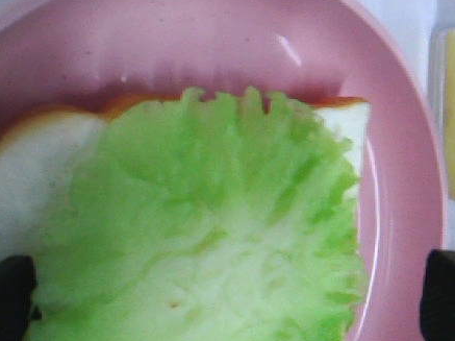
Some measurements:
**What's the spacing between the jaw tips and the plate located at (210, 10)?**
3.2 in

